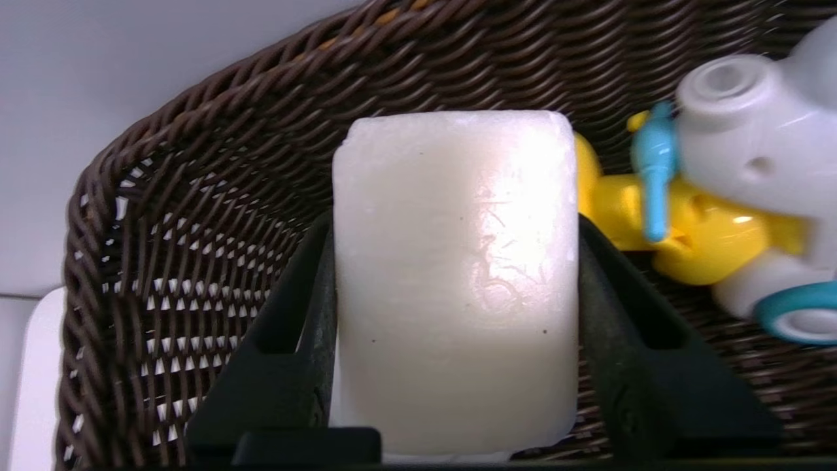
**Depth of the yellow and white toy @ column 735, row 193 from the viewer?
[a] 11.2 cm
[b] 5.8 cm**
a

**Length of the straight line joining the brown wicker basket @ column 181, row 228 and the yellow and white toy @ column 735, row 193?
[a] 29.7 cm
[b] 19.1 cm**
b

